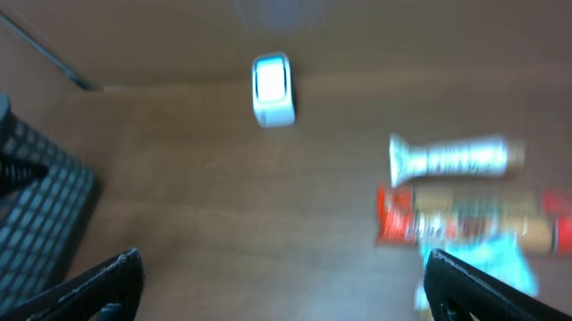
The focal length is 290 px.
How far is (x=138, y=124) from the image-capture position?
32.44 inches

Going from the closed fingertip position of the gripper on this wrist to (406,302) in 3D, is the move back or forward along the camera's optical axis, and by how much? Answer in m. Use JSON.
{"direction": "forward", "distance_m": 0.348}

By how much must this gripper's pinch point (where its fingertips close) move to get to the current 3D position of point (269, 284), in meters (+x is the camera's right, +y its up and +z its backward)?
(-0.024, -0.188, -0.417)

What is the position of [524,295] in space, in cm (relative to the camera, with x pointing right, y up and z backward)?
(5.3, -3.0, -6.4)

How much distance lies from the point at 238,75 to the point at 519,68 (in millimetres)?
648

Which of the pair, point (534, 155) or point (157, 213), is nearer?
point (534, 155)

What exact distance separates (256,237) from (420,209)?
297mm

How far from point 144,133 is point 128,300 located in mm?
798

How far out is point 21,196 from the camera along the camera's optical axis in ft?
1.769

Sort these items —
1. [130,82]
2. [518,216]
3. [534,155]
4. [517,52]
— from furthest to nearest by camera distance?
[130,82]
[517,52]
[534,155]
[518,216]

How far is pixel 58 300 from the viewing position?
61 mm

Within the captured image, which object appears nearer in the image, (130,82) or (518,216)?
(518,216)

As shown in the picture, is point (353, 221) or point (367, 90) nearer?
point (353, 221)

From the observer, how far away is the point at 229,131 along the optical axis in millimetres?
716

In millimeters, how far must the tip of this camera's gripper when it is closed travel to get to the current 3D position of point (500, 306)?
57

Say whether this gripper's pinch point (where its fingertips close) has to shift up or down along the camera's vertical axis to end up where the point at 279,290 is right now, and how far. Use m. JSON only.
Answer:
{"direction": "down", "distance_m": 0.193}

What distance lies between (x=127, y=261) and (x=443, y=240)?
469mm

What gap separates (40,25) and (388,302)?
1.081 metres

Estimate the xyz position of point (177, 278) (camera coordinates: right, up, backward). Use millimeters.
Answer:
(-207, -234, -562)

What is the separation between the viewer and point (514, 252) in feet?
1.332

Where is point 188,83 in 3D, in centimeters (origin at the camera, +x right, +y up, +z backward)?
(-28.1, 22.5, -85.5)

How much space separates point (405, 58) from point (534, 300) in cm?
67.7

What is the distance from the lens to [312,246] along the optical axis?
20.62 inches

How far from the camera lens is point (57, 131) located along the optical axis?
36.10 inches

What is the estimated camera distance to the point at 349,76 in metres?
0.700

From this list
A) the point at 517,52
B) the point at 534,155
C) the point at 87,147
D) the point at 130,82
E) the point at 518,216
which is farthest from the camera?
the point at 130,82

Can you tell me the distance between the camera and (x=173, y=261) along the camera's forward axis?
1.913 feet
